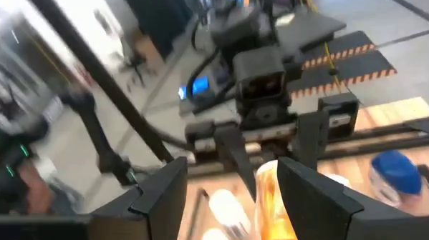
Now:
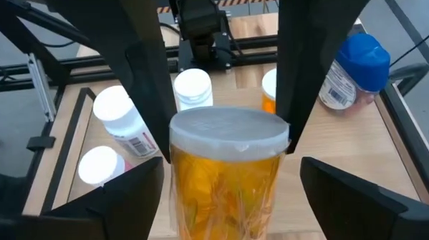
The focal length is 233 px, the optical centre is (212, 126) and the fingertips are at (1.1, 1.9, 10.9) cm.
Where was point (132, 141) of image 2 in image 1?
[234, 228]
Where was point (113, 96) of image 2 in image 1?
[223, 198]
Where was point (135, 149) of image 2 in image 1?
[235, 235]
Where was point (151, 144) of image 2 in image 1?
[245, 231]
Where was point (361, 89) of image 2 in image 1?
[401, 192]
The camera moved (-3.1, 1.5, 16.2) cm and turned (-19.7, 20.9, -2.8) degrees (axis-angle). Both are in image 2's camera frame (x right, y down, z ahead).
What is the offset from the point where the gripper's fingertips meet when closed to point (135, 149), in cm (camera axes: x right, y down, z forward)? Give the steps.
Match in image 1: (235, 235)
Lens distortion: small, but there's too little parallax to triangulate reliably
Depth ≈ 28.8 cm
Right of the camera = (x − centre x) × depth ÷ focal length = (135 − 212) × 28.8 ÷ 233 = -9.5 cm
Down from the camera = (y − centre y) × depth ÷ focal length = (149 − 126) × 28.8 ÷ 233 = 2.8 cm
From the fingertips = (right, down, depth) − fingertips = (-9.5, 2.8, 28.8) − (1.1, 1.9, 10.9) = (-10.6, 0.9, 17.9) cm
Between the fingers? no
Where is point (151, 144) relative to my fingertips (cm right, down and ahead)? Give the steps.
Match in image 1: (245, 231)
Lens distortion: small
Without the rotation = (245, 231) rotated by (19.7, -20.9, 2.8) degrees = (156, 144)
Parallax in x = 156 − 151 = 5 px, too small to triangulate
Depth ≈ 29.6 cm
Right of the camera = (x − centre x) × depth ÷ focal length = (151 − 212) × 29.6 ÷ 233 = -7.7 cm
Down from the camera = (y − centre y) × depth ÷ focal length = (144 − 126) × 29.6 ÷ 233 = 2.3 cm
From the fingertips = (right, down, depth) − fingertips = (-7.7, 2.3, 29.6) − (1.1, 1.9, 10.9) = (-8.8, 0.4, 18.7) cm
Between the fingers? no
